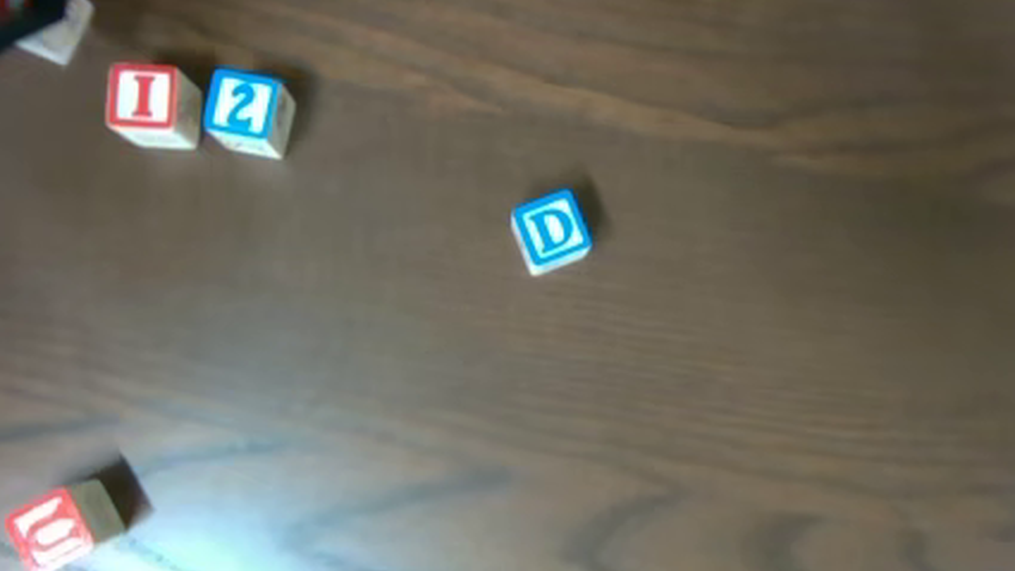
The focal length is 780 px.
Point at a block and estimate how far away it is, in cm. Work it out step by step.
Position in the image: (251, 108)
Edge pixels: (241, 152), (258, 75)
Apparent size = sqrt((258 - 241)^2 + (152 - 75)^2) = 79 px
Physical size: about 3.6 cm
Depth = focal length * physical size / apparent size = 780 * 3.6 / 79 = 35.5 cm
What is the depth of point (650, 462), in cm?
39.3
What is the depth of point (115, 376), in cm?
37.3
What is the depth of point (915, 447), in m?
0.406
